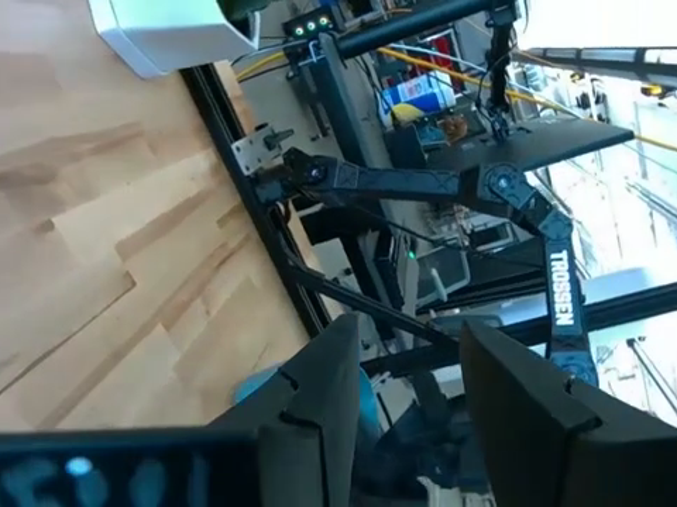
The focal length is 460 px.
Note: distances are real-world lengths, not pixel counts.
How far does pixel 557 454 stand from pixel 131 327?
1.572 ft

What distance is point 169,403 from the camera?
1.611 feet

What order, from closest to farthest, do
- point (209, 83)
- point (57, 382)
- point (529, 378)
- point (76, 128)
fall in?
1. point (529, 378)
2. point (57, 382)
3. point (76, 128)
4. point (209, 83)

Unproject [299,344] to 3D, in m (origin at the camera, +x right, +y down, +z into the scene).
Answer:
(-0.071, 0.173, 0.874)

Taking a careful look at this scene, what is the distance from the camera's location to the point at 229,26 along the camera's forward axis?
22.99 inches

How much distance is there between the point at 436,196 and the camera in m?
0.63

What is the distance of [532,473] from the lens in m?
0.07

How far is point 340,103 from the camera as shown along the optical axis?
1.29m

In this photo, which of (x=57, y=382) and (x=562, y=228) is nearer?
(x=57, y=382)

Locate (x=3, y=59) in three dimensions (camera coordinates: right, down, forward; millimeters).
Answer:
(-309, -180, 448)

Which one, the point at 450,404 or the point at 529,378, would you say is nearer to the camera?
the point at 529,378

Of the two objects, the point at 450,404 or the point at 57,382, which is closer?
the point at 57,382

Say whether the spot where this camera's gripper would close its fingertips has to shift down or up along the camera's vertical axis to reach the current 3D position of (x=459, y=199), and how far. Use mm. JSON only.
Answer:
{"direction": "up", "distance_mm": 95}

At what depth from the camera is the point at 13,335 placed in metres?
0.35

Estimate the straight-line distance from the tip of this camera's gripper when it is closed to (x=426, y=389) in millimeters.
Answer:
445

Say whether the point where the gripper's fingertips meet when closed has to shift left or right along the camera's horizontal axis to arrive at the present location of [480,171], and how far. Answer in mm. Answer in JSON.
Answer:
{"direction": "right", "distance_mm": 169}

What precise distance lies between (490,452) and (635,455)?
0.135ft

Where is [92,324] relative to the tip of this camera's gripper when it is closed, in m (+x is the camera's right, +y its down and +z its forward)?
(-0.239, 0.044, 0.318)

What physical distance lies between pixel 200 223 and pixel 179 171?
8.0 cm

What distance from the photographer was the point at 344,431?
79 millimetres

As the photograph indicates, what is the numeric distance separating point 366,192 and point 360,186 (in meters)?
0.01

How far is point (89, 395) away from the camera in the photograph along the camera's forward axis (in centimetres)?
39.4

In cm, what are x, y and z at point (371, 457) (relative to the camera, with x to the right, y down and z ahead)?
(4.7, 28.5, 63.2)

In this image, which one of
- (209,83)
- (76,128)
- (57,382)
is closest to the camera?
(57,382)

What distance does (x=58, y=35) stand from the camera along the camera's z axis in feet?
1.75

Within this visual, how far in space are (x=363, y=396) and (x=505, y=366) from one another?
25.65 inches

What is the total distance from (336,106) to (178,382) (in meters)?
0.97
